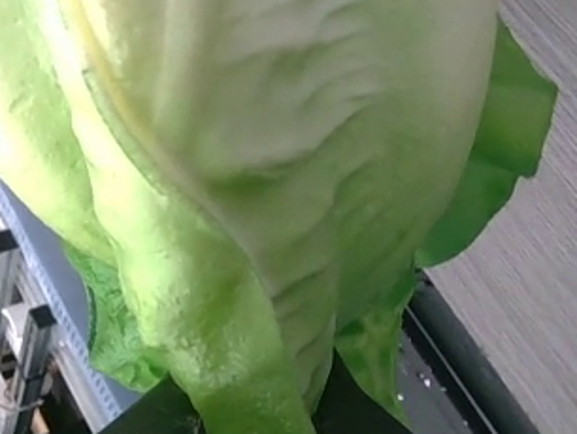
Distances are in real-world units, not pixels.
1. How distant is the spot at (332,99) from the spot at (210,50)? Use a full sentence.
The spot at (332,99) lies at a distance from the spot at (210,50) of about 17 millimetres.
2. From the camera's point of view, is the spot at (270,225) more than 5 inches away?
No.
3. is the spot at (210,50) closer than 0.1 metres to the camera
Yes.
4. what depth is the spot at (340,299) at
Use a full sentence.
The spot at (340,299) is at a depth of 96 millimetres.
